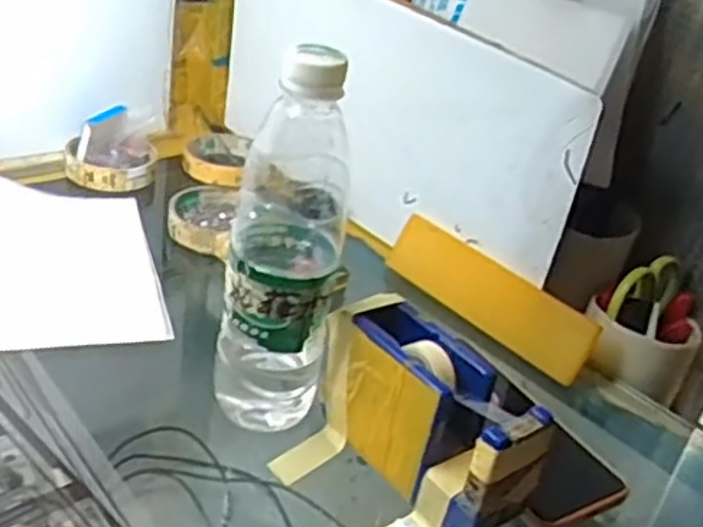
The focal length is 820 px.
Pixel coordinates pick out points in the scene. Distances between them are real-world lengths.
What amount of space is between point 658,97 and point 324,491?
43.2 cm

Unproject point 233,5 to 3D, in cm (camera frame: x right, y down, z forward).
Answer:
(-12.1, -26.3, 83.3)

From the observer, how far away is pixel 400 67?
2.233 feet

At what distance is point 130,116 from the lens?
2.612ft

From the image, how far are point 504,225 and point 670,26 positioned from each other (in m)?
0.21

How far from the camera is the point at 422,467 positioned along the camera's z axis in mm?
449

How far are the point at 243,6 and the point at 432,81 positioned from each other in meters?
0.26

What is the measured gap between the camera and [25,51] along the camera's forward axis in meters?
0.74

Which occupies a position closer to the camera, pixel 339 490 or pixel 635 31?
pixel 635 31

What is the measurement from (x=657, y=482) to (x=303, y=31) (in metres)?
0.48

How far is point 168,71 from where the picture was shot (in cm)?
84.3

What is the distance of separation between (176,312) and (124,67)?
246 mm

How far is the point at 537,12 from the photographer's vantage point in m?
0.67

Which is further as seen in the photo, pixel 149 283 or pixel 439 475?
pixel 149 283

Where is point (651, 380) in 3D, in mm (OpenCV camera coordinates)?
(221, 86, 612)

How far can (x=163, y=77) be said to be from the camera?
84.0 centimetres

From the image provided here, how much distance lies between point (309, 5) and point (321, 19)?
0.75 inches

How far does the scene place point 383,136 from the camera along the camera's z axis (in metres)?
0.72

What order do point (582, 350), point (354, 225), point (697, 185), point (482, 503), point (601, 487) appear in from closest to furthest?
point (482, 503) < point (601, 487) < point (582, 350) < point (697, 185) < point (354, 225)

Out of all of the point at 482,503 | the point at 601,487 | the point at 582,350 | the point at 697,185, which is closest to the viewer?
the point at 482,503

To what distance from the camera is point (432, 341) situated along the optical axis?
46.6 cm

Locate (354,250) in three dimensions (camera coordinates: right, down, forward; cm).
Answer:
(0.2, -1.2, 73.6)
